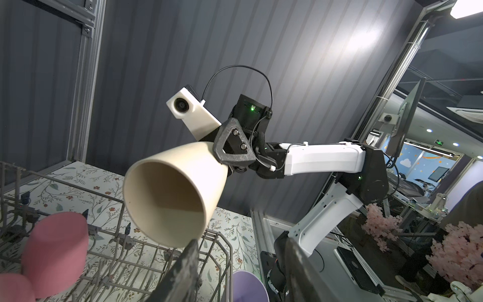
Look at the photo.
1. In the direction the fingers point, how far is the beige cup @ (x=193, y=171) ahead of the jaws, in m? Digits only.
0.042
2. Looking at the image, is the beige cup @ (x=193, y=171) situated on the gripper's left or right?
left
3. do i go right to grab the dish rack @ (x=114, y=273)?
no
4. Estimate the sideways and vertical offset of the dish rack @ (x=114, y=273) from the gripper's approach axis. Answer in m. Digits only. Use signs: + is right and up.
(-0.268, -0.292)
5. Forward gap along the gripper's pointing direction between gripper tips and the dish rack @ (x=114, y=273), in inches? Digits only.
6.1
